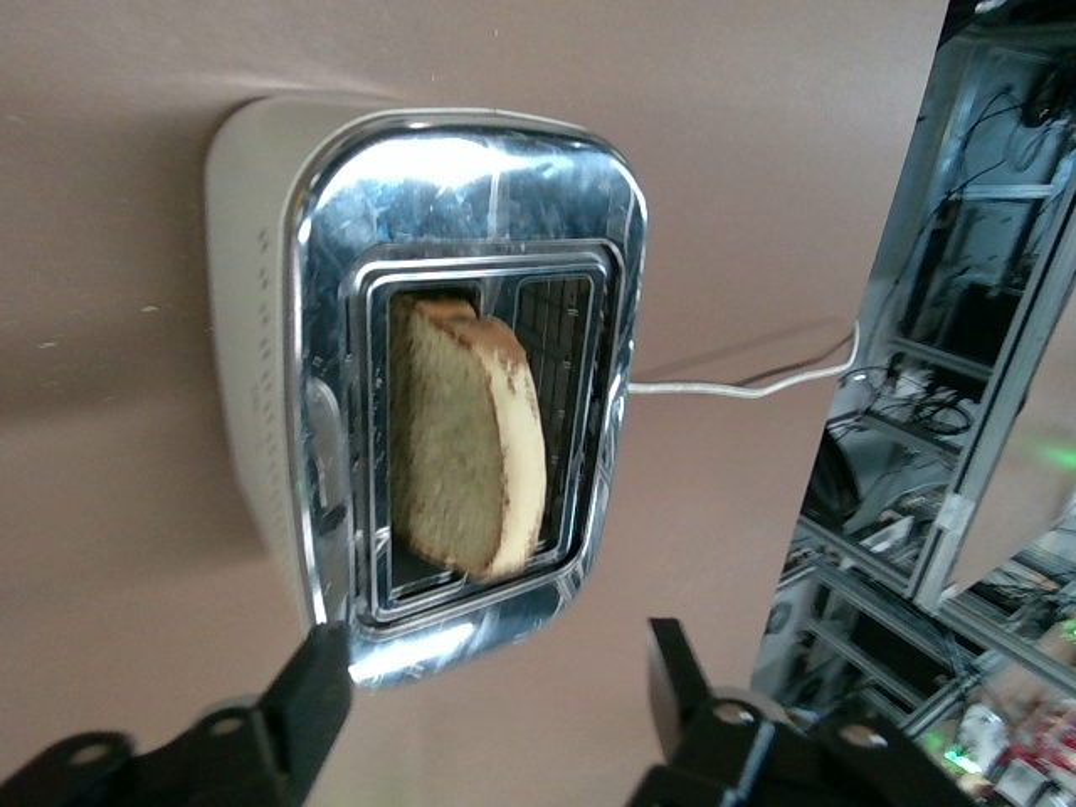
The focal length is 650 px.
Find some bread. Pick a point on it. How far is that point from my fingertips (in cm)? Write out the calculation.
Where the fingertips would meet: at (499, 643), depth ≈ 16.4 cm
Bread: at (468, 434), depth ≈ 22.6 cm
Ahead = object depth - fingertip depth = 22.6 - 16.4 = 6.2 cm
Right of the fingertips ≈ -1.5 cm
Down from the fingertips ≈ -5.0 cm
Distance = √(ahead² + right² + down²) = √(6.2² + (-1.5)² + (-5.0)²) = 8.1 cm
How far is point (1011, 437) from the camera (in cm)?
118.7
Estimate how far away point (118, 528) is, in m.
0.372
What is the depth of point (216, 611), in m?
0.426
